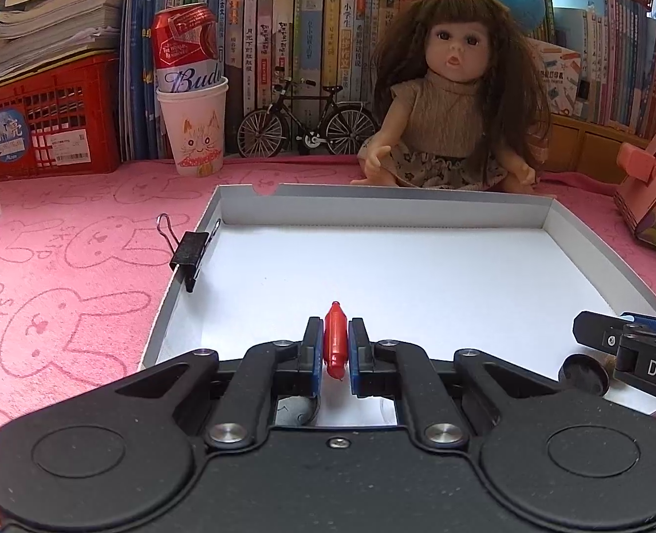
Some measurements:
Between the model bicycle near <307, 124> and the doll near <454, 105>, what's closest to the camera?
doll
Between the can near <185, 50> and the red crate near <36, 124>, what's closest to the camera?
can
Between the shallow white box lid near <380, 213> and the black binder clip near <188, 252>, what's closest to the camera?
black binder clip
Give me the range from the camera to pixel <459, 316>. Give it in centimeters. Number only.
21.4
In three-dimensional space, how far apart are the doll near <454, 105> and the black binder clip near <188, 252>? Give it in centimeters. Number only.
29.0
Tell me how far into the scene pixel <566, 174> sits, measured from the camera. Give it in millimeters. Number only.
427
